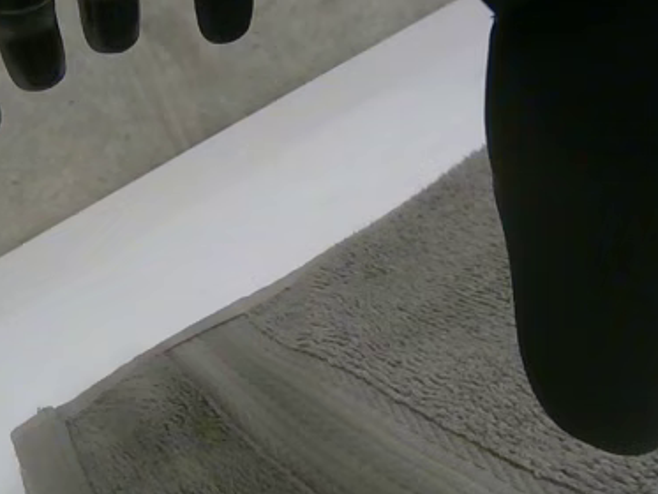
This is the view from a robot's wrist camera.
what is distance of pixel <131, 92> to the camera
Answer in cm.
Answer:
I'd estimate 62.5 centimeters.
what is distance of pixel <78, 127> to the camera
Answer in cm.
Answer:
I'd estimate 60.3 centimeters.
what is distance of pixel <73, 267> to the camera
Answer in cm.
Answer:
I'd estimate 49.3 centimeters.
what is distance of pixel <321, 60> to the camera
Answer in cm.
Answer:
I'd estimate 72.9 centimeters.
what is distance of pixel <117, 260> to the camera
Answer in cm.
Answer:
I'd estimate 47.7 centimeters.
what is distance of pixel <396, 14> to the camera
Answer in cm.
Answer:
I'd estimate 77.1 centimeters.
